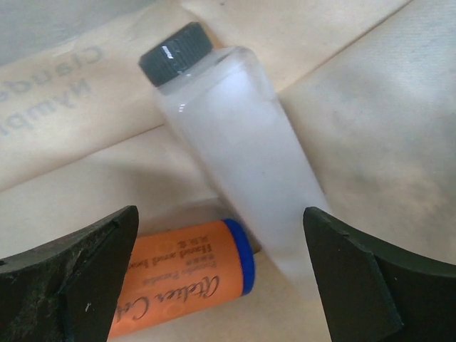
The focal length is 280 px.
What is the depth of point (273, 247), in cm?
16.7
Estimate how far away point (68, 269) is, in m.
0.083
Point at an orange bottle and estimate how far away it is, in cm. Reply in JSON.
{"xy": [178, 285], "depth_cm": 15.4}
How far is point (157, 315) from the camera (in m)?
0.151
